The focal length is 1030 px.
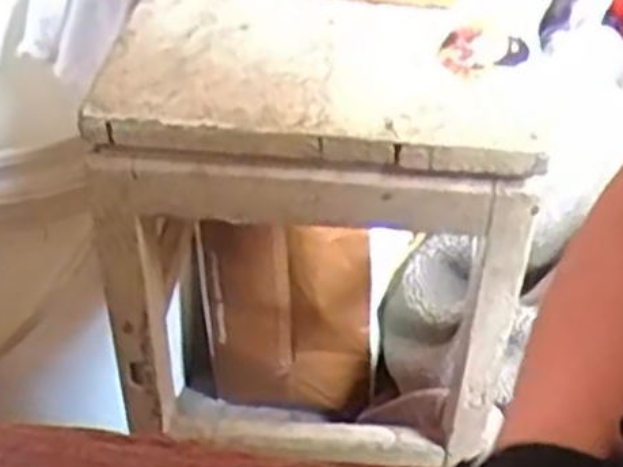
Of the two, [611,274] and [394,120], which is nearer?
[611,274]

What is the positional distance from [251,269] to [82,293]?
0.151 metres

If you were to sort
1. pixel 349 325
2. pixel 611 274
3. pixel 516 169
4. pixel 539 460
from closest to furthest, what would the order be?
pixel 539 460
pixel 611 274
pixel 516 169
pixel 349 325

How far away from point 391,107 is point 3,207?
290 millimetres

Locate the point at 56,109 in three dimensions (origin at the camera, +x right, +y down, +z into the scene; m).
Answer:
(-0.241, -0.117, 1.000)

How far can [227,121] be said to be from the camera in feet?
1.824

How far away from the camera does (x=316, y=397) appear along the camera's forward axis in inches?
38.02

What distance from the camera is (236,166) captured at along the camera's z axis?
1.857ft

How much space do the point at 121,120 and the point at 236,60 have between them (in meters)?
0.086

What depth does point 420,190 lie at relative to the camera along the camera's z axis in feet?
1.888

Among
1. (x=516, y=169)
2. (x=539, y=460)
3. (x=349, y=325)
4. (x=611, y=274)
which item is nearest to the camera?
(x=539, y=460)

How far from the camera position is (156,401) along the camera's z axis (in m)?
0.701

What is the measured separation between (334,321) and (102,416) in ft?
0.691

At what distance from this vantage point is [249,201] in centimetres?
58.3

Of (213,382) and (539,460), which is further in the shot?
(213,382)

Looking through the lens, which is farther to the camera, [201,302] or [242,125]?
[201,302]

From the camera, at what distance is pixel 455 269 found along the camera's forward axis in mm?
924

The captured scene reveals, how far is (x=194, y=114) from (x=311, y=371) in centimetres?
43.2

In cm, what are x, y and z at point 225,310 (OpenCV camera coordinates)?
(-7.4, 6.6, 89.1)

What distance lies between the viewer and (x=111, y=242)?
1.985ft

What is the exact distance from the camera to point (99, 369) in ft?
2.660

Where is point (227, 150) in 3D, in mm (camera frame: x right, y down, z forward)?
(-45, -44, 559)

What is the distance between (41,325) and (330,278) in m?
0.237
